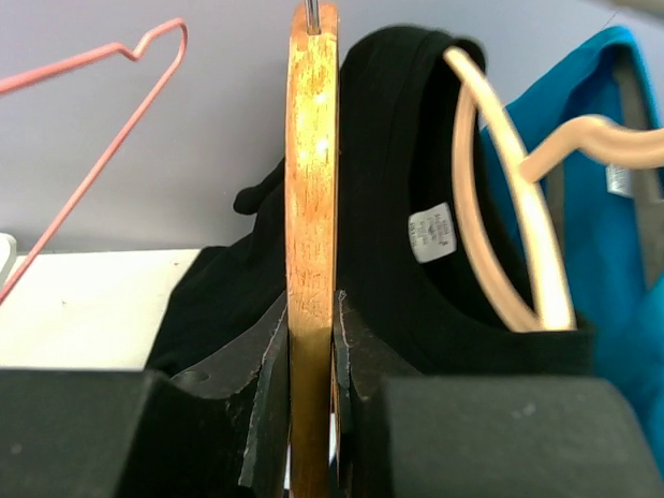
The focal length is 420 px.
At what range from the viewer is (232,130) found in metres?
0.431

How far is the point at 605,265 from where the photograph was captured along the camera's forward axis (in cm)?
18.8

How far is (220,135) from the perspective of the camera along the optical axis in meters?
0.435

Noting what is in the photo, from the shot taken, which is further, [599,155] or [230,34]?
[230,34]

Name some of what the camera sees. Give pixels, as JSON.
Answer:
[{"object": "tan wooden hanger", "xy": [312, 181]}]

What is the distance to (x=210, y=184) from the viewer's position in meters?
0.492

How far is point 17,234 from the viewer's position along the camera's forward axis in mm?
493

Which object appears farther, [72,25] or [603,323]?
[72,25]

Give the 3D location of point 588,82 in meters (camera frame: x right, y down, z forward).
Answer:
(0.155, -0.101, 0.251)

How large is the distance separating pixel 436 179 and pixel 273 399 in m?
0.167

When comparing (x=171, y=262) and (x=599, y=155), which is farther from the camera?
(x=171, y=262)

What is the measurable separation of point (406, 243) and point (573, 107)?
148 millimetres

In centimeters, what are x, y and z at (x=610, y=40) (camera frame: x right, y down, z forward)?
(16.0, -12.0, 23.9)

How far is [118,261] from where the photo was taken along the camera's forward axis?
53.6cm

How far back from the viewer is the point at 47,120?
14.89 inches

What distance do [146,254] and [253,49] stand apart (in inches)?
12.44

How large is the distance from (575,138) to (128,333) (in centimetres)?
49.9

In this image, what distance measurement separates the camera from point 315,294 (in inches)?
4.11
